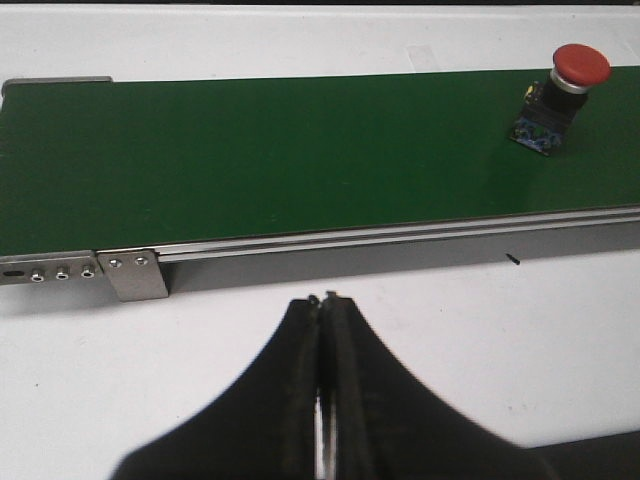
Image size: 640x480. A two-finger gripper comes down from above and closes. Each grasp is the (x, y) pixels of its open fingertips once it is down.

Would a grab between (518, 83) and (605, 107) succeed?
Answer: Yes

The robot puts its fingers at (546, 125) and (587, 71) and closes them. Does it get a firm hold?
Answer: Yes

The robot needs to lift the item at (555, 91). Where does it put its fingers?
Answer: [[523, 76], [601, 115]]

